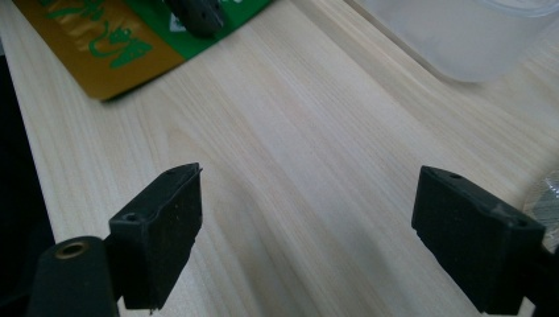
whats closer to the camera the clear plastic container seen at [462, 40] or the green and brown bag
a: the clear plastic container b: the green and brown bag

a: the clear plastic container

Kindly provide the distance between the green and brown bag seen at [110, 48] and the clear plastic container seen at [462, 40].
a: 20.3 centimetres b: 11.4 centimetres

a: 20.3 centimetres

